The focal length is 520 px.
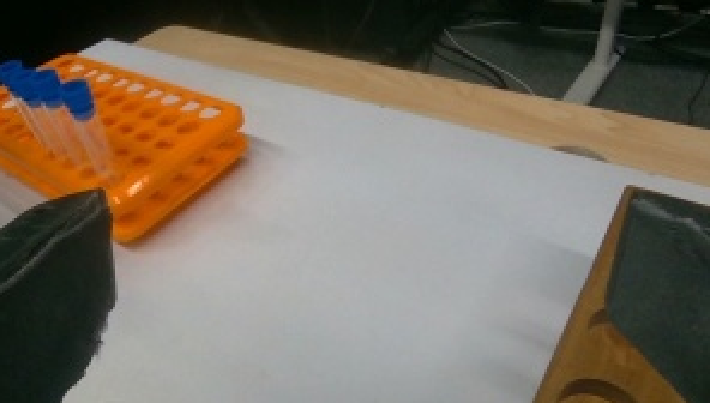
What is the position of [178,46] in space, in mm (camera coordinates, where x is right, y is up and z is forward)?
(-219, 193, 623)

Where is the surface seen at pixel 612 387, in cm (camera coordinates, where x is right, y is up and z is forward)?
(7.3, -5.3, 15.8)

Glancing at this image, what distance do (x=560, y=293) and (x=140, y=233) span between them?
251mm

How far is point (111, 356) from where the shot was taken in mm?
276

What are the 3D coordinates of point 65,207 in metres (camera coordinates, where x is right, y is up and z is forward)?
(-0.045, -0.001, 0.077)

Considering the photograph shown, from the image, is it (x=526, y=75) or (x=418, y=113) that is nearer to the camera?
(x=418, y=113)

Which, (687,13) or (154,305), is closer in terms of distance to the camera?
(154,305)

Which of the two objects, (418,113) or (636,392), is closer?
(636,392)

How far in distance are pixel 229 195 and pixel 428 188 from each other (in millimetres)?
141

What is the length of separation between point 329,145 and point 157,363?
206 millimetres

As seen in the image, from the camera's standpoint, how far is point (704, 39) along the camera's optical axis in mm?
1719

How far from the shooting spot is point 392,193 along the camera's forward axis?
358mm

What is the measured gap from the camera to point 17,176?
1.272 ft

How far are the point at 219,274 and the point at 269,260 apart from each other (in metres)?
0.03

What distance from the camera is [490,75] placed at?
1695 millimetres

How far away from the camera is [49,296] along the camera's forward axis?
67mm

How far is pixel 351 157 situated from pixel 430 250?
0.11 meters

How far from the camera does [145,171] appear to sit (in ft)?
1.05

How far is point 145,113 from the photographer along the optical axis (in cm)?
38.1

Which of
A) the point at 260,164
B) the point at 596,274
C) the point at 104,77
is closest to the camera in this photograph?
the point at 596,274

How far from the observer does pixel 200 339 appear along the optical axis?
0.920 feet

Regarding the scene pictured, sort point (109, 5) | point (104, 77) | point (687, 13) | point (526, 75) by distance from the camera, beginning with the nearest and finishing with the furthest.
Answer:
point (104, 77), point (109, 5), point (526, 75), point (687, 13)

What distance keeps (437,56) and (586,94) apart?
1.702 ft
